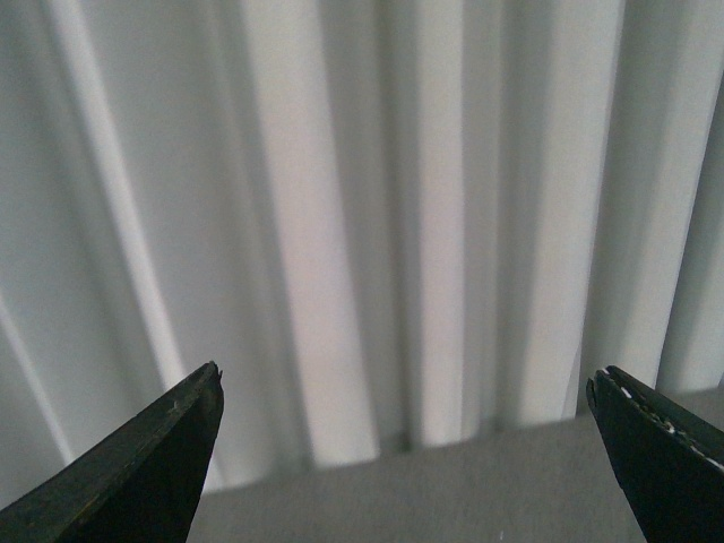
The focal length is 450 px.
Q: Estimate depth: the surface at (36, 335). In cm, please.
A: About 45.7 cm
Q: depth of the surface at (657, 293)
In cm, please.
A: About 56.9 cm
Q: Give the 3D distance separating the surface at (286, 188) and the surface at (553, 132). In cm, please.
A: About 28.8 cm
